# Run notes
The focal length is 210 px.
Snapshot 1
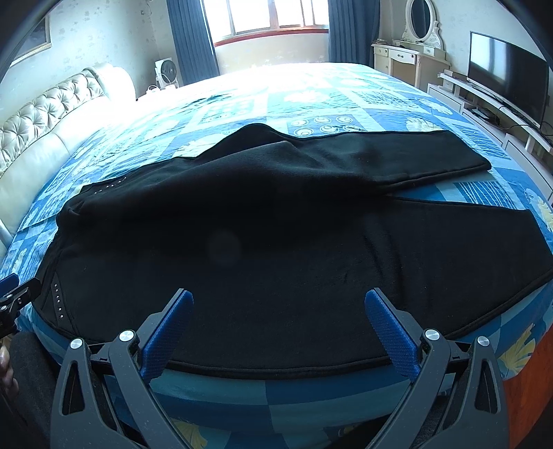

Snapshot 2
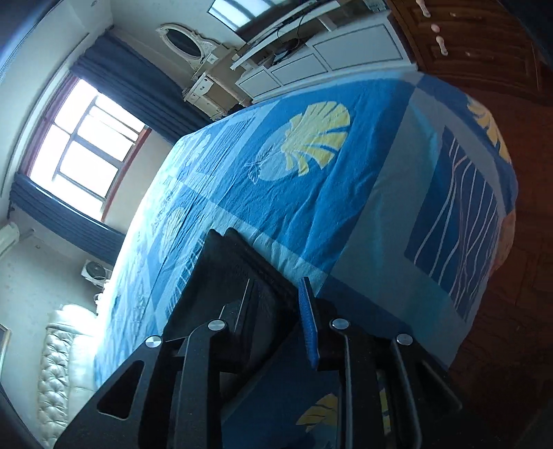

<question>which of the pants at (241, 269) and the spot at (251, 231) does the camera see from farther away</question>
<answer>spot at (251, 231)</answer>
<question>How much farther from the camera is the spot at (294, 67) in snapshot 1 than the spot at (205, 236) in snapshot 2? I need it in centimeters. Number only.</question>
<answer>72.8</answer>
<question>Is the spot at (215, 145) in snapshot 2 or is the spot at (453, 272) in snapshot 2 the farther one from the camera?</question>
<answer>spot at (215, 145) in snapshot 2</answer>
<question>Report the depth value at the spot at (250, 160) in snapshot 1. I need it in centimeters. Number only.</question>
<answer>22.0</answer>
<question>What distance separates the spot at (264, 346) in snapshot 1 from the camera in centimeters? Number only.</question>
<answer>13.6</answer>
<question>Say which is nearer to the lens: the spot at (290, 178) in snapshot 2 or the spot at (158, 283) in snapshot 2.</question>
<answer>spot at (290, 178) in snapshot 2</answer>
